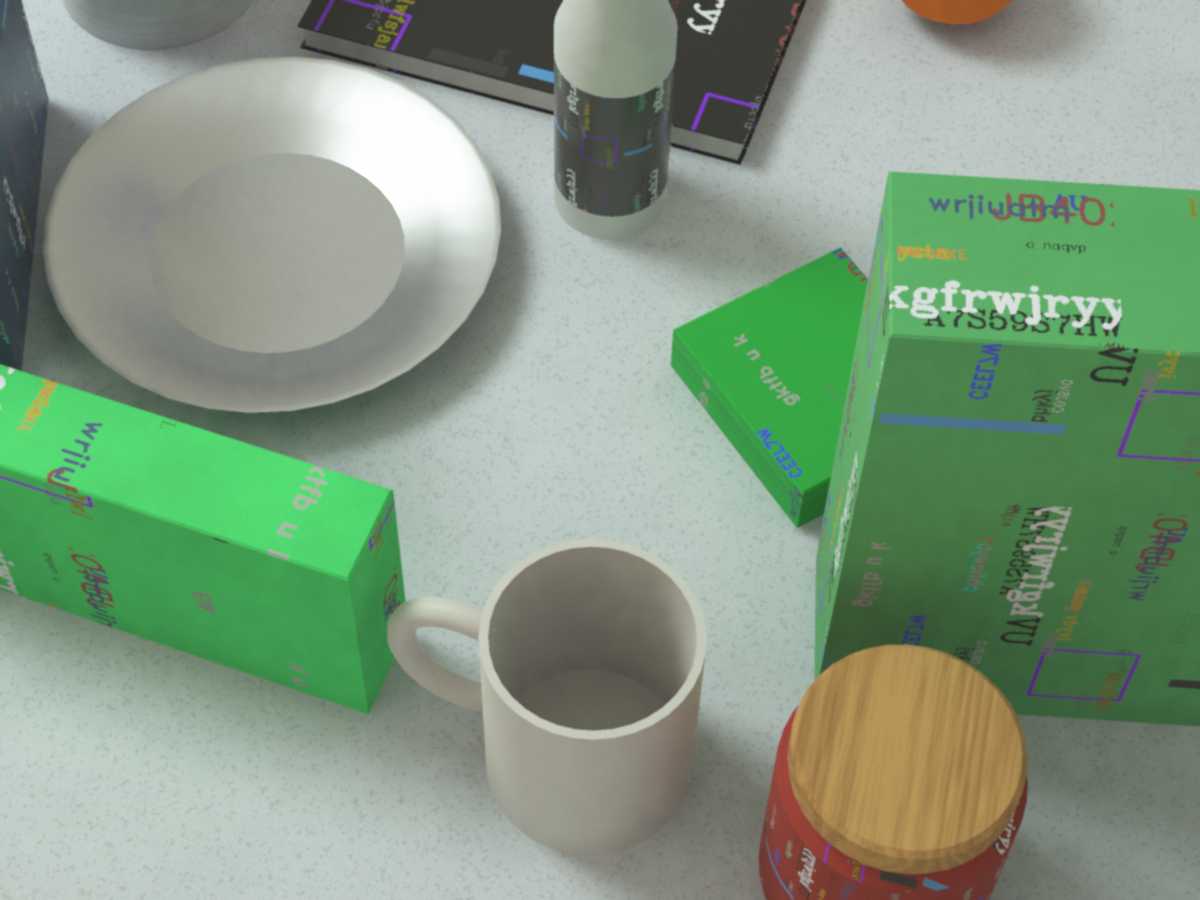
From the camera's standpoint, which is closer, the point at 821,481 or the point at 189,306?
the point at 821,481

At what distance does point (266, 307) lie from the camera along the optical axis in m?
0.900

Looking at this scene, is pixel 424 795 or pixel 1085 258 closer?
pixel 1085 258

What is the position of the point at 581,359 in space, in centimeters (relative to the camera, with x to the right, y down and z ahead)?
(-0.7, -3.6, 89.4)

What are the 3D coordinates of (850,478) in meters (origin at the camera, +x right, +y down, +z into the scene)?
(0.080, 0.009, 0.721)

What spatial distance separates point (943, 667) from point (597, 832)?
0.135 meters

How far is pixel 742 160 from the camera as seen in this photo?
3.118 feet

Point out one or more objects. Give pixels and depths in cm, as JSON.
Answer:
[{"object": "jar", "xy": [894, 783], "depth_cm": 68.7}]

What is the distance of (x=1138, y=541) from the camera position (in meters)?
0.708

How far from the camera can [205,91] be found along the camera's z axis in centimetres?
94.5

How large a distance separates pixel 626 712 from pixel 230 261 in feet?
0.841

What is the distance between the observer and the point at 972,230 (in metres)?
0.648

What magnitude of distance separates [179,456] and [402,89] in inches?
9.95

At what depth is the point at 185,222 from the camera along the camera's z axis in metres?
0.923

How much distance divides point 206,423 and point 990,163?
0.345 metres

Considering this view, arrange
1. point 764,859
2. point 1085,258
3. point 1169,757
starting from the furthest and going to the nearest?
point 1169,757 > point 764,859 > point 1085,258

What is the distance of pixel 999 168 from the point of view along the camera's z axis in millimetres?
952

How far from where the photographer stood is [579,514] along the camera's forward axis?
854 millimetres
